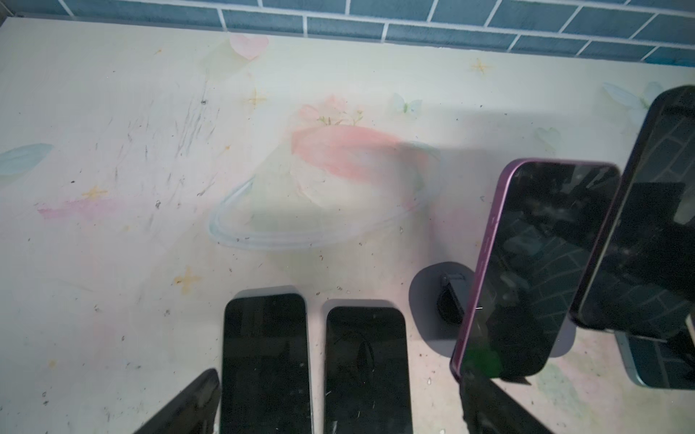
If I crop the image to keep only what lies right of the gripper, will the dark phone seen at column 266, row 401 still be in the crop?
No.
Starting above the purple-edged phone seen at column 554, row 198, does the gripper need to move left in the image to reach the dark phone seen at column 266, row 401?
Yes.
